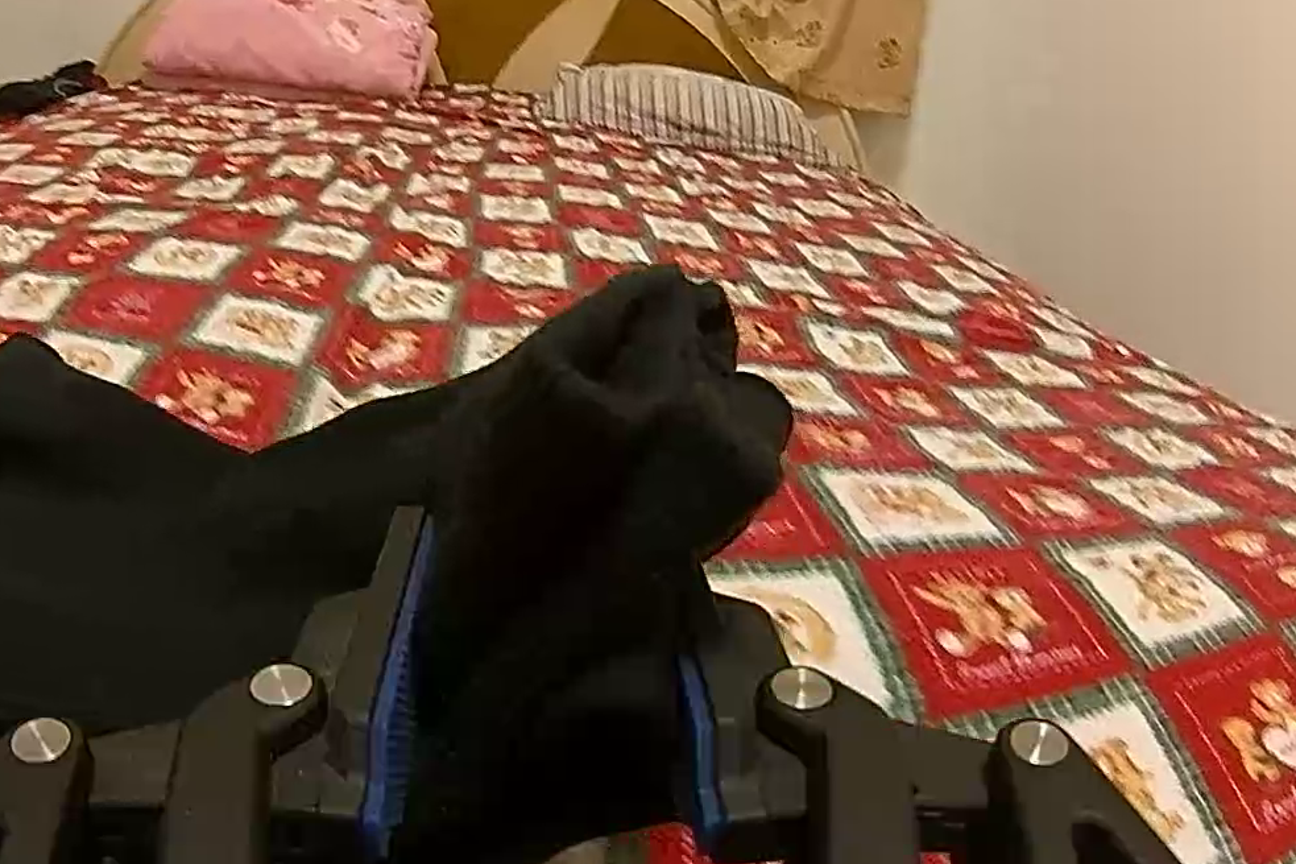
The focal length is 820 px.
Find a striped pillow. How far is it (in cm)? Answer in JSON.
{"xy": [658, 102], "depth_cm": 159.4}
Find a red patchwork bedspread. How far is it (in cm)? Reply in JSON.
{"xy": [1010, 519], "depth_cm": 33.7}
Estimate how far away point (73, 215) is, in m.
0.70
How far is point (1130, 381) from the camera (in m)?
0.62
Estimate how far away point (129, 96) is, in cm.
139.6
